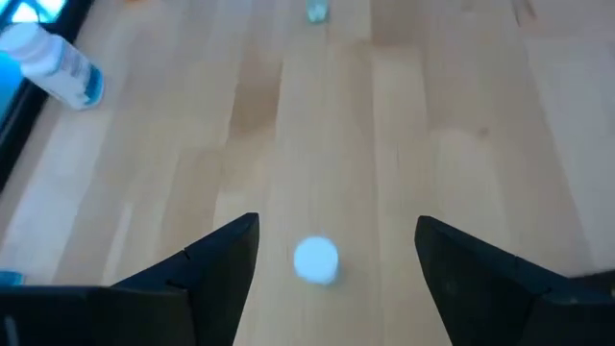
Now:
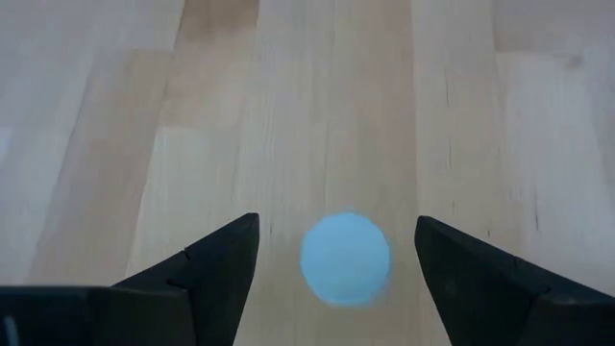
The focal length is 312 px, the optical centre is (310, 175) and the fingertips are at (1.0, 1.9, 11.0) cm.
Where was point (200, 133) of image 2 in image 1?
[243, 195]
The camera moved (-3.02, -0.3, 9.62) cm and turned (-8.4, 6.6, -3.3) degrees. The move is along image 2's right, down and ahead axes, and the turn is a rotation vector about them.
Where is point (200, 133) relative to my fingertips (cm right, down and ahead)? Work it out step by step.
Match in image 1: (243, 195)
Lens distortion: small, but the shift is too small to rely on once the turn is undone
Estimated depth ~ 16.9 cm
Right of the camera = (x - centre x) * depth / focal length = (200 - 310) * 16.9 / 312 = -6.0 cm
Down from the camera = (y - centre y) * depth / focal length = (133 - 175) * 16.9 / 312 = -2.3 cm
From the fingertips = (right, down, depth) - fingertips = (-6.0, -2.3, 16.9) - (1.0, 1.9, 11.0) = (-7.0, -4.2, 5.9) cm
Between the fingers? no
